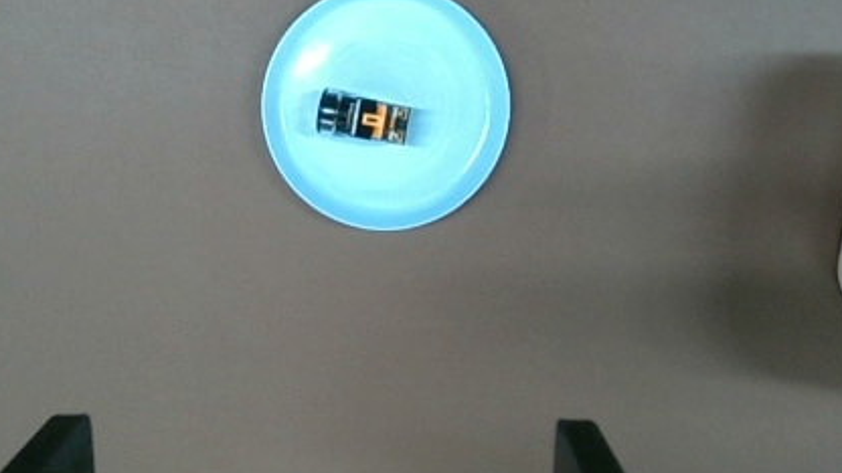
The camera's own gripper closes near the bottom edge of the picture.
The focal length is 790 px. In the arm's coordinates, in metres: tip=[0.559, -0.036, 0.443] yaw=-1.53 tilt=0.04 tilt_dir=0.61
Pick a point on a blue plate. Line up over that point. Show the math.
Blue plate: pixel (397, 199)
Where the gripper would land: (374, 218)
Offset right in the picture ~ 0.018 m
Offset up in the picture ~ 0.014 m
Picture right, in the arm's axes = (cos(yaw), sin(yaw)) = (cos(-1.53), sin(-1.53)) = (0.041, -0.999)
Picture up, in the arm's axes = (-sin(yaw), cos(yaw)) = (0.999, 0.041)
Move = offset right * picture right + offset up * picture up = 0.018 * (0.041, -0.999) + 0.014 * (0.999, 0.041) = (0.015, -0.017) m
Goal = tip + move = (0.559, -0.036) + (0.015, -0.017) = (0.574, -0.053) m
Distance to move = sqrt(0.015**2 + (-0.017)**2) = 0.023 m
Lined up already (within 0.02 m)? 0.023 >= 0.02, so no
